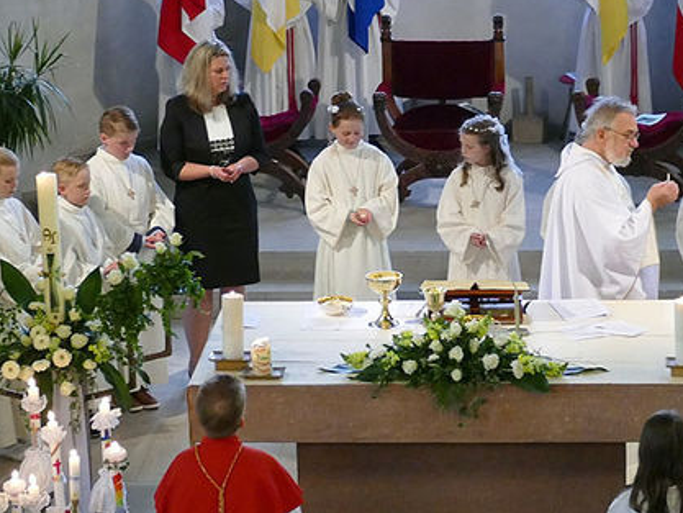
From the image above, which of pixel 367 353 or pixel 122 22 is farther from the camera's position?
pixel 122 22

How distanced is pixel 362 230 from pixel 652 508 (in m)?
4.14

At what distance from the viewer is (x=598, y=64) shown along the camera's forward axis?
15025 millimetres

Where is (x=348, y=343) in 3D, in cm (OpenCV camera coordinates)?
(3, 34, 832)

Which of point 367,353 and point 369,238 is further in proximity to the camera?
point 369,238

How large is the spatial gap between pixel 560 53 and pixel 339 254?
18.4 feet

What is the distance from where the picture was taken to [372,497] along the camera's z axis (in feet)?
27.2

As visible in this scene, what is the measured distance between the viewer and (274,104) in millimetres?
14628

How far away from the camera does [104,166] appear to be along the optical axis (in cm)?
1038

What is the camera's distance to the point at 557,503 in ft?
27.0

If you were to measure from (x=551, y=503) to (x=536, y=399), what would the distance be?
0.69 m

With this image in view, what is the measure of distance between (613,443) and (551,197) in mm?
1809

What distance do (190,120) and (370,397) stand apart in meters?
2.92

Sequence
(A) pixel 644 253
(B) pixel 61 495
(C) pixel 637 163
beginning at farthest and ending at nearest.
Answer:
(C) pixel 637 163
(A) pixel 644 253
(B) pixel 61 495

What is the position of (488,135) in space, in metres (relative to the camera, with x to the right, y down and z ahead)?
(0.69, -0.57, 9.80)

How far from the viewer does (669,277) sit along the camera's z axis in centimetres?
1254

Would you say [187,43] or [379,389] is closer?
[379,389]

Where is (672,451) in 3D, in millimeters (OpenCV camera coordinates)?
(1034, 609, 6544)

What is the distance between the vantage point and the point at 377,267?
10.6m

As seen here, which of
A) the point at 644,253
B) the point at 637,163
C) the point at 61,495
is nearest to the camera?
the point at 61,495

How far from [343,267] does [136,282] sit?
273 cm

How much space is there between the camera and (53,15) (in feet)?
47.6

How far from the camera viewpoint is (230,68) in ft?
33.6
